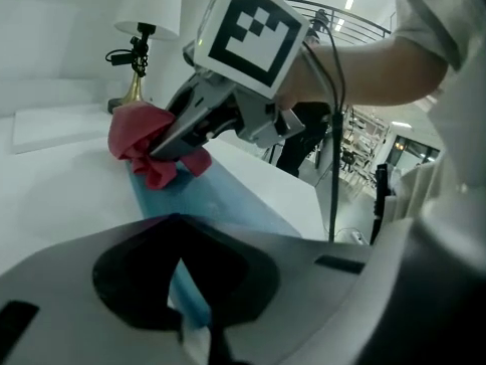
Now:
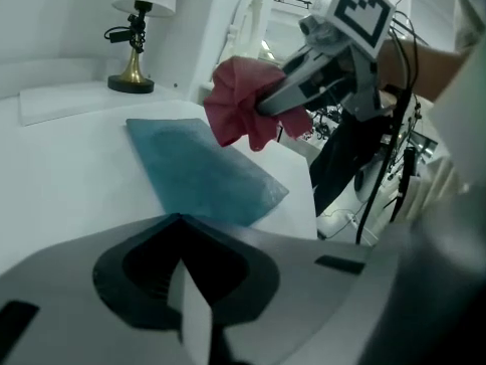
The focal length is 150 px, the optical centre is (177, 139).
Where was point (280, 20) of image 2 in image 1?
hidden
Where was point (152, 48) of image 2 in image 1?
[154, 72]
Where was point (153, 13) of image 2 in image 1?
[156, 36]
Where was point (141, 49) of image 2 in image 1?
[143, 73]
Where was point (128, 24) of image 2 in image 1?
[130, 47]
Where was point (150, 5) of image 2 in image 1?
[153, 28]
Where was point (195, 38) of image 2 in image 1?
hidden
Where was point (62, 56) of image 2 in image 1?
[62, 77]
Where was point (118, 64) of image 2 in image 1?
[120, 87]
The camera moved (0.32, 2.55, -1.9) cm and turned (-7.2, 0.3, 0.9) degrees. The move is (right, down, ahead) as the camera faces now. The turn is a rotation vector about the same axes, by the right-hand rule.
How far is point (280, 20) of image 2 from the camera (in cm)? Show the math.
Same point in image 1: hidden, so can't triangulate
Depth by eye ≈ 256.1 cm
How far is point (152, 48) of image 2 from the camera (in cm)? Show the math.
Same point in image 1: (154, 72)
Lens distortion: too large to triangulate
Depth by eye ≈ 48.9 cm
